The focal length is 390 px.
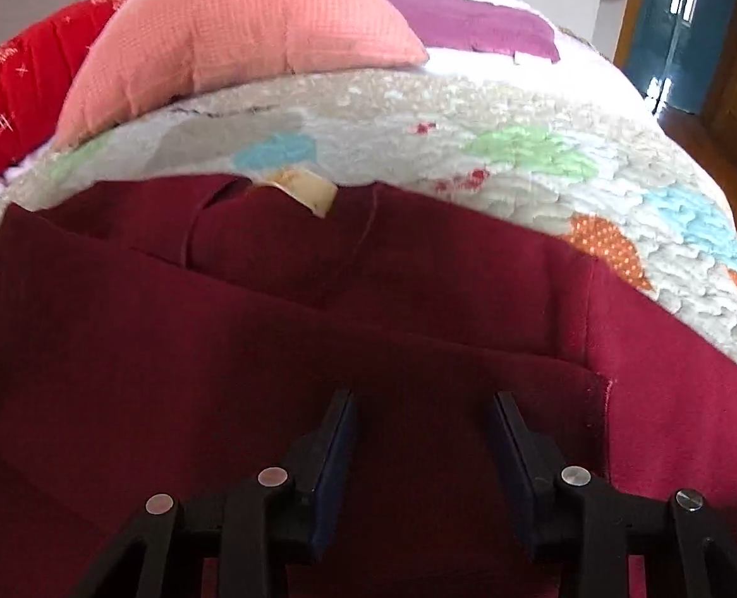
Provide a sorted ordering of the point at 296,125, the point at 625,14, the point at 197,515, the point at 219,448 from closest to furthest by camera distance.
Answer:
1. the point at 197,515
2. the point at 219,448
3. the point at 296,125
4. the point at 625,14

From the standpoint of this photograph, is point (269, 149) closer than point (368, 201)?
No

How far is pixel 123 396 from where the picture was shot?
4.96 inches

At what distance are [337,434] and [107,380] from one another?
10.3 centimetres

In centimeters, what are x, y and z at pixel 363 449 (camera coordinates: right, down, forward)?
(-0.2, 4.5, 11.1)

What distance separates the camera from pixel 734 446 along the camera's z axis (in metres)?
0.09

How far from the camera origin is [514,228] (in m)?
0.18

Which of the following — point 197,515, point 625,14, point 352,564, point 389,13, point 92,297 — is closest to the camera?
point 197,515

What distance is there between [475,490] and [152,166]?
307 millimetres

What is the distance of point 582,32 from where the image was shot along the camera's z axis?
1.29 m

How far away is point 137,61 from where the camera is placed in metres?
0.28

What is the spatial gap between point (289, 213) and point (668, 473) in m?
0.20

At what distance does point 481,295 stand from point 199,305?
0.377 feet

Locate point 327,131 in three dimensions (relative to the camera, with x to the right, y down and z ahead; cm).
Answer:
(-3.3, -12.4, 27.0)

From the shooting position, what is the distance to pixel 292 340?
137mm

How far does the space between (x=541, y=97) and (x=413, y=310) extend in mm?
302

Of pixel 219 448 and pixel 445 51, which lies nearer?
pixel 219 448

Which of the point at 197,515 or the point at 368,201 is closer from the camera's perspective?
the point at 197,515

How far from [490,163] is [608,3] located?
232.2 cm

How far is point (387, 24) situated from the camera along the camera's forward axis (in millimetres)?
323

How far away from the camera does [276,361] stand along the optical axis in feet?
0.44

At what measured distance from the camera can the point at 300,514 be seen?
71 millimetres

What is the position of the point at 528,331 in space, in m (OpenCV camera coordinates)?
(0.060, 0.012, 0.139)
